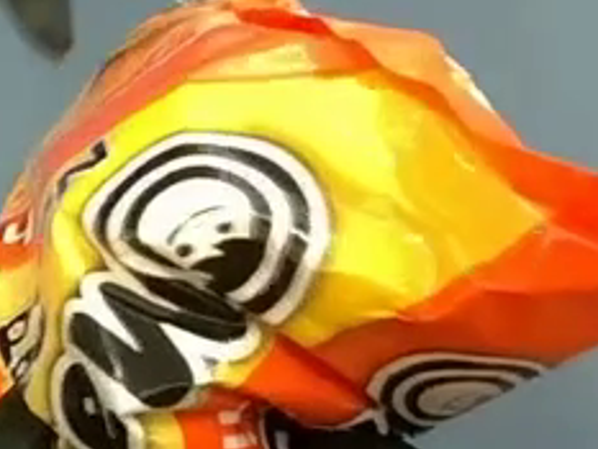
**Question:** Is pixel (293,386) located more distant from the camera compared to pixel (37,111)? Reply YES or NO.
**Answer:** NO.

**Question:** Camera distance of pixel (501,327)? In cm, please. A rough figure will do.
**Answer:** Roughly 8 centimetres.

**Question:** Which object, pixel (21,65) or pixel (378,334), has more distance to the camera?
**Answer:** Farther: pixel (21,65)

**Question:** Could you work out the distance between pixel (37,111) and pixel (501,327)? In cm, please. A rough figure will do.
**Answer:** Just about 23 centimetres.

**Question:** I'd like the distance from the camera to pixel (519,165). In cm, please. A rough figure will do.
**Answer:** It's roughly 8 centimetres from the lens.

